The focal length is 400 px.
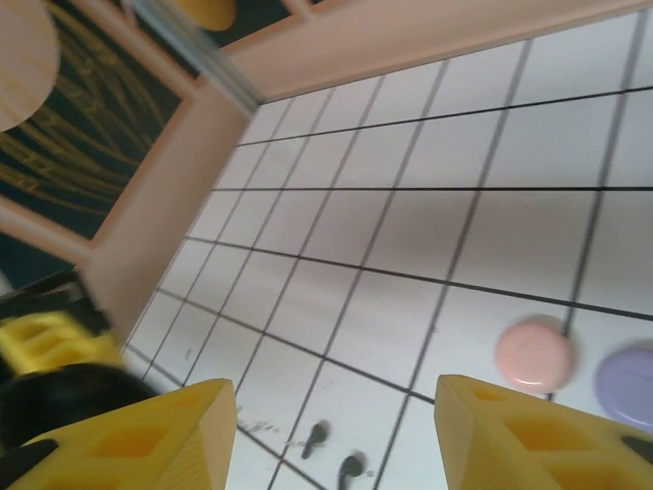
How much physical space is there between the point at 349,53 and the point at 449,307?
0.455 m

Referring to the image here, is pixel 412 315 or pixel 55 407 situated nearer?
pixel 55 407

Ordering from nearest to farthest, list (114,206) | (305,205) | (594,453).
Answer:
1. (594,453)
2. (305,205)
3. (114,206)

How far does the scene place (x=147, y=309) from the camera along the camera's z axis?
26.38 inches

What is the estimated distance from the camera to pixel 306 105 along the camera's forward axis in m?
0.678

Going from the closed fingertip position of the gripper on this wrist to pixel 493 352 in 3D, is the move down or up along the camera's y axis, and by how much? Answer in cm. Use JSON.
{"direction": "down", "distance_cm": 4.5}

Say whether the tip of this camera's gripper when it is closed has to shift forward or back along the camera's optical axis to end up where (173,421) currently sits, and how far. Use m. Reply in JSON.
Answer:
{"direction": "back", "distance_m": 0.022}

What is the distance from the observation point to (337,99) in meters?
0.627

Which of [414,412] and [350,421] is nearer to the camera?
[414,412]

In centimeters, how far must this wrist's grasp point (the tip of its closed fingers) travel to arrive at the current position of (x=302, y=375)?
32.9

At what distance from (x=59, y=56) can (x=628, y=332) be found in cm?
78.4

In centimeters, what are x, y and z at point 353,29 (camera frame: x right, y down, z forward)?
(3.9, -31.6, 57.5)

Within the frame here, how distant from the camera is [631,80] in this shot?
0.345m

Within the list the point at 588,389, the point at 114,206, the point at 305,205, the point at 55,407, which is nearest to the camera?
the point at 55,407

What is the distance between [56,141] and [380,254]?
544mm

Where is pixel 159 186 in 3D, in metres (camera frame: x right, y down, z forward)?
(-0.306, -0.115, 0.737)

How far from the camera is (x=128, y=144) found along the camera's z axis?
0.694 meters

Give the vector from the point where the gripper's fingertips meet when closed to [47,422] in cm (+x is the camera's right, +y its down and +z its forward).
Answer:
(-7.2, 0.9, 0.7)

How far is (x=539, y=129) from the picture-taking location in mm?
378

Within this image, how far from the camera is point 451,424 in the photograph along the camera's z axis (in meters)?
0.082

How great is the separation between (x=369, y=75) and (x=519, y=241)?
0.383 metres

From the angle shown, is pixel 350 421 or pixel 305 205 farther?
pixel 305 205

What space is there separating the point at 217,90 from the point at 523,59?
57.6 centimetres

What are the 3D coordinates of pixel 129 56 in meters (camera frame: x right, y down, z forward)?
(-0.335, -0.327, 0.679)

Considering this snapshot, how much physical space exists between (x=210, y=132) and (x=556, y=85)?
24.15 inches

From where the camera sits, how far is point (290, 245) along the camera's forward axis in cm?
52.2

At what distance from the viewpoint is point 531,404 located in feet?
0.240
